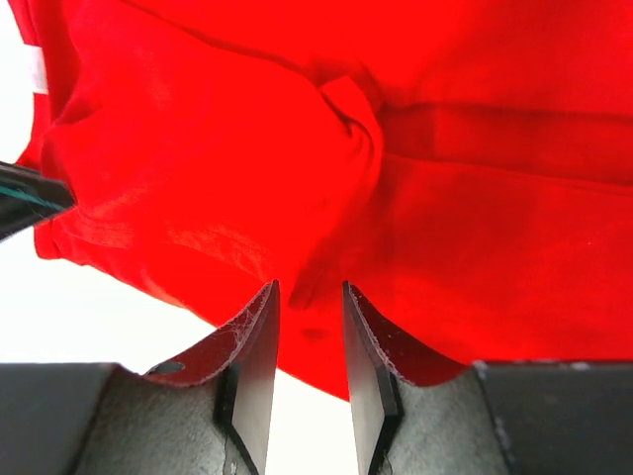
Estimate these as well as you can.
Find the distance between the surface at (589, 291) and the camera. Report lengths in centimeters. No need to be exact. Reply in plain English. The depth of the surface at (589, 291) is 12 cm.
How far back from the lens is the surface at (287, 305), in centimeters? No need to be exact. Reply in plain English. Looking through the camera, the surface at (287, 305) is about 16 cm away.
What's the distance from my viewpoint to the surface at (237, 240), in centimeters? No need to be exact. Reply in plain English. The distance from the camera to the surface at (237, 240) is 16 cm.
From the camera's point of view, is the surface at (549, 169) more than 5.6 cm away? yes
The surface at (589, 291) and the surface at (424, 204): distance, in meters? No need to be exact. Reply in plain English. The surface at (589, 291) and the surface at (424, 204) sit about 0.06 m from each other.
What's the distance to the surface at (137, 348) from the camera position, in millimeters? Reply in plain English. In this image, the depth of the surface at (137, 348) is roughly 274 mm.
